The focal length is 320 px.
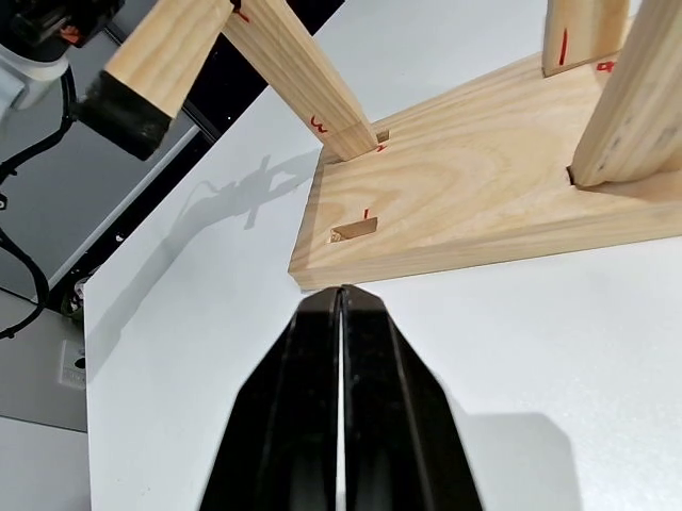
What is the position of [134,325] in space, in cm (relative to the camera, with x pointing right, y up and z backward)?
(-23.7, -5.9, -37.3)

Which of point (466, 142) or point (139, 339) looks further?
point (139, 339)

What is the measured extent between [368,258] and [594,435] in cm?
12.9

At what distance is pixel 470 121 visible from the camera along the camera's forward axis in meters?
0.202

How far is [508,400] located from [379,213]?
125 mm

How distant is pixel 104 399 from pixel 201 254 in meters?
0.174

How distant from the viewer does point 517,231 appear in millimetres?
153

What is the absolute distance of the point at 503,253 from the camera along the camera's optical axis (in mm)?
165

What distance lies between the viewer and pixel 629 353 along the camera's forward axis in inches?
4.97

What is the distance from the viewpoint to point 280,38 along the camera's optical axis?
0.186m

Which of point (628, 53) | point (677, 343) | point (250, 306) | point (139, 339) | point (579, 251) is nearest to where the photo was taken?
point (628, 53)

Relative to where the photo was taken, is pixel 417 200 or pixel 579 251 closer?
pixel 579 251

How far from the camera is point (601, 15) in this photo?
157mm

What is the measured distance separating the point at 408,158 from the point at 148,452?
0.292 metres

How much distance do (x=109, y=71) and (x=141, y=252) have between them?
420mm

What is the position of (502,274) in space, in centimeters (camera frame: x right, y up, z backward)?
(8.4, 0.0, -16.7)

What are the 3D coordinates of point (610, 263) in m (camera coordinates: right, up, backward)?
(0.120, 0.005, -0.144)

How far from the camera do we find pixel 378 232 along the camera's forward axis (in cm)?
19.9

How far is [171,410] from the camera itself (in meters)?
0.260

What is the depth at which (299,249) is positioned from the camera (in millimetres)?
234

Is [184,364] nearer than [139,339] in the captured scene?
Yes

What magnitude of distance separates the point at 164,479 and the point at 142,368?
0.127m

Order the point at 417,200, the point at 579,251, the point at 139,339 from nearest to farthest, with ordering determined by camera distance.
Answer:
the point at 579,251 < the point at 417,200 < the point at 139,339
